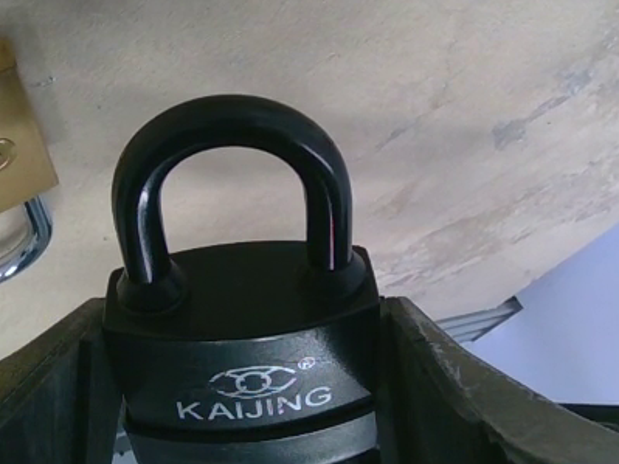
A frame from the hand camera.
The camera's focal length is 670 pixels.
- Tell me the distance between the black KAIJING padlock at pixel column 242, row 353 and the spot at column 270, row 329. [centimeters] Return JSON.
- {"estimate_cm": 0.6}
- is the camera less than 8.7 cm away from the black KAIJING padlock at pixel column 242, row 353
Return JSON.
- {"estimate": false}
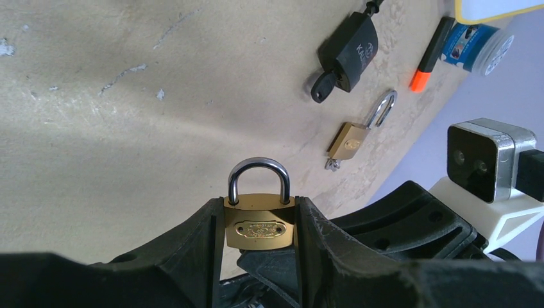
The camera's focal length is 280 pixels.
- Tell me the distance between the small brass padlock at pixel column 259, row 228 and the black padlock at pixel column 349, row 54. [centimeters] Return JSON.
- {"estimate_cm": 17.0}
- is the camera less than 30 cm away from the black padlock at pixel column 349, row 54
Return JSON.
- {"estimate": true}
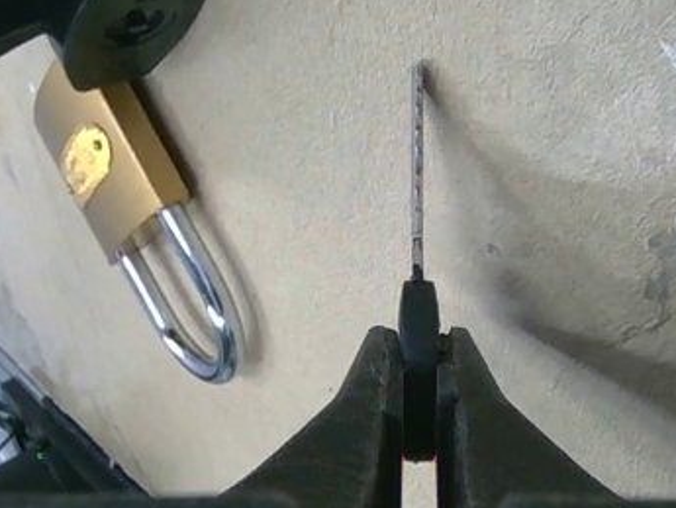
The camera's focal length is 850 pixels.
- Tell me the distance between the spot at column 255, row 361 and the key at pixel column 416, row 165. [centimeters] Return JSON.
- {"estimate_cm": 12.1}
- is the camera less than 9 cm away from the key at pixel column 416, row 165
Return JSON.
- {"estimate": false}
